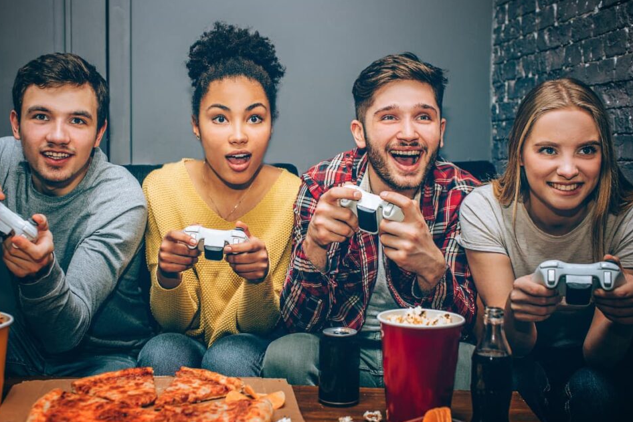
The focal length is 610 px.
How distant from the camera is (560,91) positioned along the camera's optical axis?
184cm

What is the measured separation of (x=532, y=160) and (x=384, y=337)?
887 mm

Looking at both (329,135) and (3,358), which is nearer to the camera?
(3,358)

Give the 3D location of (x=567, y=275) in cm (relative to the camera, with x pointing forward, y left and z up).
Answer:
(166, -69, -18)

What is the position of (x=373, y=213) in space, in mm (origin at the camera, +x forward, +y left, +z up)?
(1726, -161, -8)

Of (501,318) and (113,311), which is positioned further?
(113,311)

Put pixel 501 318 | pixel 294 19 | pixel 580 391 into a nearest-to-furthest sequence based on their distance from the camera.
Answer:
pixel 501 318, pixel 580 391, pixel 294 19

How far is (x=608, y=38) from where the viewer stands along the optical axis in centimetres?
182

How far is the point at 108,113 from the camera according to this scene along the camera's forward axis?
1.94m

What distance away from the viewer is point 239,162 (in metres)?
1.94

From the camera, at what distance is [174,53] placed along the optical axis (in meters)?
1.94

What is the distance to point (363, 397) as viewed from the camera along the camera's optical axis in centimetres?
136

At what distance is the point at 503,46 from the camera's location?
202cm

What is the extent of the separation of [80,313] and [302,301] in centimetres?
66

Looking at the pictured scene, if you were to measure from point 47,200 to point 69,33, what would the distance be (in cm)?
54

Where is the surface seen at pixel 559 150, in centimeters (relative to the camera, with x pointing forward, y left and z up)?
(178, -71, 18)

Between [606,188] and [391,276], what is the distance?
681 mm

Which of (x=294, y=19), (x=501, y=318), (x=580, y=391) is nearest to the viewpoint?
(x=501, y=318)

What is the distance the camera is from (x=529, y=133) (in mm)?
1839

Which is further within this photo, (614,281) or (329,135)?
(329,135)

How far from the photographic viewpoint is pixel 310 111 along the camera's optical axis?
6.47 ft

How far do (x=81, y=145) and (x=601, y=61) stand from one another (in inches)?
63.4

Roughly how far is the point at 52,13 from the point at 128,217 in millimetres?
692
